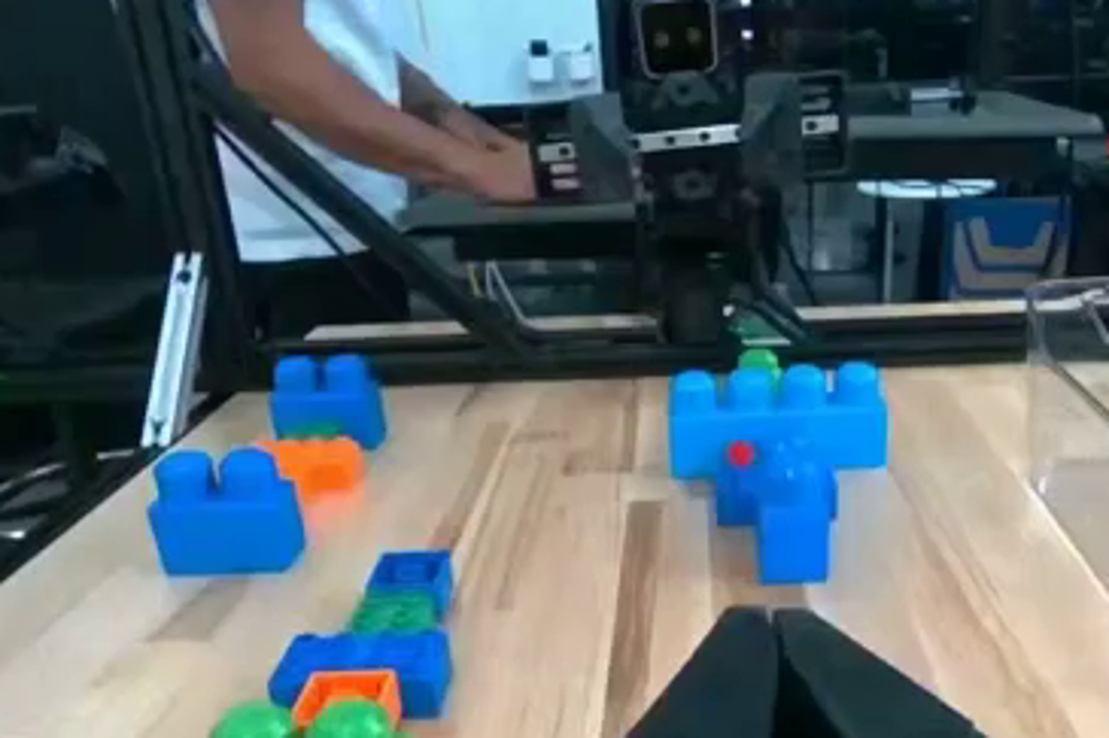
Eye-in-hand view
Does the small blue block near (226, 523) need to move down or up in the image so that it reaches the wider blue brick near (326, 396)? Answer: up
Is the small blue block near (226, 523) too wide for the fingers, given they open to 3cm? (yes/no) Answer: yes
